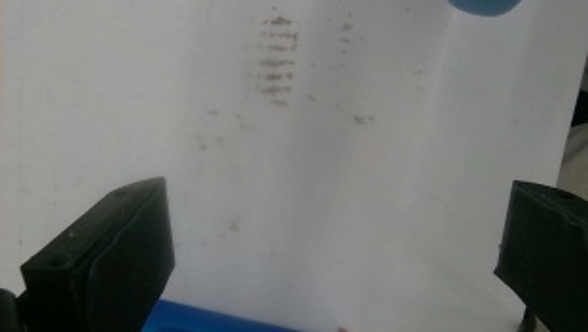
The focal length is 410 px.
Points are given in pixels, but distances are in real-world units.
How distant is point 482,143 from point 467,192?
0.137 ft

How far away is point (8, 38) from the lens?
1.268 feet

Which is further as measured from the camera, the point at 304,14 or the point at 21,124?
the point at 21,124

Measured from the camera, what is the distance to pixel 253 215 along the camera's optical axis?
0.366m

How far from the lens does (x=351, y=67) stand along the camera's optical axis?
0.342m

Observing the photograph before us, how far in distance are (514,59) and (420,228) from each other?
15.3 cm

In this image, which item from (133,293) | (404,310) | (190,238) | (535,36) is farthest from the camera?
(190,238)

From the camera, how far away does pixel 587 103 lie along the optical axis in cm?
51.8

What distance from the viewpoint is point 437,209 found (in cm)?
34.2

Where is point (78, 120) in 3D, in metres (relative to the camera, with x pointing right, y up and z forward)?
(-0.199, 0.042, 0.384)

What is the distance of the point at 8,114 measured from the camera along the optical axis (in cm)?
39.4

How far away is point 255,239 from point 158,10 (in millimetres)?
217

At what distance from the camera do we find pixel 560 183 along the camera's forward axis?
45.0cm

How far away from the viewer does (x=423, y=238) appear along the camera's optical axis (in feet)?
1.134

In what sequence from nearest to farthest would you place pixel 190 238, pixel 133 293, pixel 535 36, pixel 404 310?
pixel 133 293
pixel 535 36
pixel 404 310
pixel 190 238

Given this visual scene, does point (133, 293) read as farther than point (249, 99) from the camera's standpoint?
No

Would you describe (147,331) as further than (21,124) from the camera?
No

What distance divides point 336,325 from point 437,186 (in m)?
0.152

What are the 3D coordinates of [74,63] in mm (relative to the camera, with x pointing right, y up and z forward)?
(-199, 93, 379)

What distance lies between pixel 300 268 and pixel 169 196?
13.6cm

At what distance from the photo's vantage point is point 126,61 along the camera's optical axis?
0.371 meters

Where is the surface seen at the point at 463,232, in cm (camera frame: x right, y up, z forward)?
(14.2, -5.6, 34.0)

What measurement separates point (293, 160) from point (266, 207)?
0.159 feet
